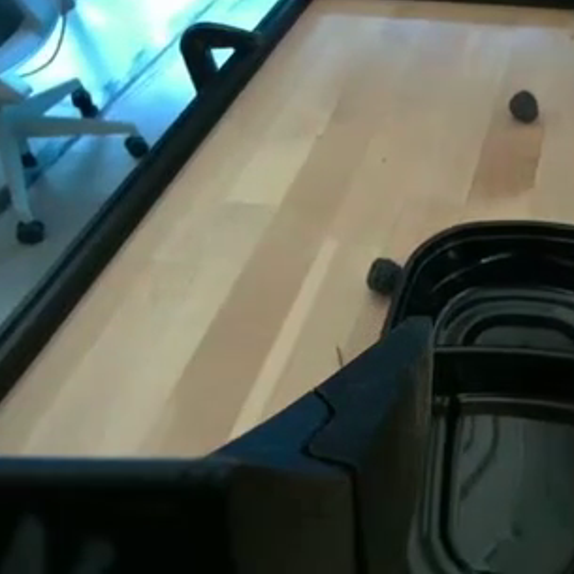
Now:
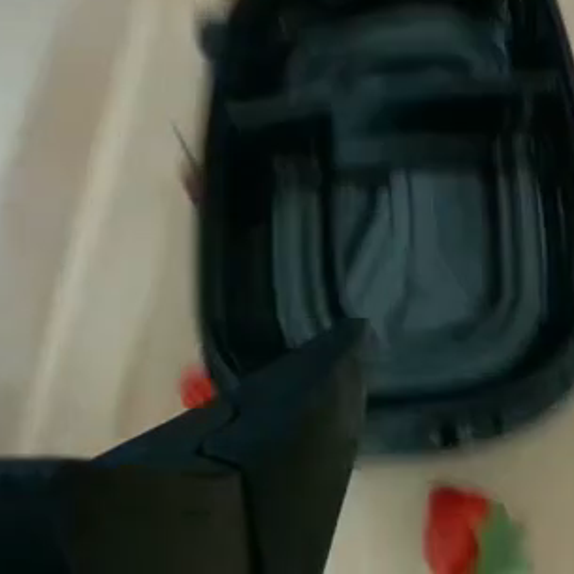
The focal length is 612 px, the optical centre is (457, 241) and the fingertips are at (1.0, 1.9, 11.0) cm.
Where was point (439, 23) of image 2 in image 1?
[566, 303]
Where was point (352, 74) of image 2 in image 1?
[493, 328]
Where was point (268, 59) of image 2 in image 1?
[428, 302]
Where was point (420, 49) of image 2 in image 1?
[550, 320]
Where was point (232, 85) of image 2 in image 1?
[400, 324]
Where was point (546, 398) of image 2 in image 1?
out of view
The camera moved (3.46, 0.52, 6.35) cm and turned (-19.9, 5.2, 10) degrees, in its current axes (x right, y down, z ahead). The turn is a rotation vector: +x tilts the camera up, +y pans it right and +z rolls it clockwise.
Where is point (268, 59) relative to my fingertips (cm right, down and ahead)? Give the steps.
In image 1: (428, 302)
Lens distortion: small
Without the rotation = (428, 302) rotated by (19.9, -5.2, -10) degrees = (363, 96)
Shift in x = 363 - 268 = 95 px
Pixels from centre = 363 - 457 = -94 px
Depth = (focal length * move right - pixels from centre * move ahead) / shift = (612 * 3.46 - (-94) * 6.35) / 95 = (2117.52 - (-596.9)) / 95 = 2714.42 / 95 = 28.6 cm
Right of the camera = (x - centre x) * depth / focal length = (268 - 457) * 28.6 / 612 = -8.8 cm
Down from the camera = (y - centre y) * depth / focal length = (59 - 241) * 28.6 / 612 = -8.5 cm
From the fingertips = (right, down, depth) - fingertips = (-8.8, -8.5, 28.6) - (1.0, 1.9, 11.0) = (-9.8, -10.4, 17.6) cm
Between the fingers? no
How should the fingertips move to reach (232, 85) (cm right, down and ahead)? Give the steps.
In image 1: (400, 324)
Lens distortion: small
Without the rotation = (400, 324) rotated by (19.9, -5.2, -10) degrees = (339, 124)
Shift in x = 339 - 232 = 107 px
Pixels from centre = 339 - 457 = -118 px
Depth = (focal length * move right - pixels from centre * move ahead) / shift = (612 * 3.46 - (-118) * 6.35) / 107 = (2117.52 - (-749.3)) / 107 = 2866.82 / 107 = 26.8 cm
Right of the camera = (x - centre x) * depth / focal length = (232 - 457) * 26.8 / 612 = -9.9 cm
Down from the camera = (y - centre y) * depth / focal length = (85 - 241) * 26.8 / 612 = -6.8 cm
From the fingertips = (right, down, depth) - fingertips = (-9.9, -6.8, 26.8) - (1.0, 1.9, 11.0) = (-10.9, -8.7, 15.8) cm
Between the fingers? no
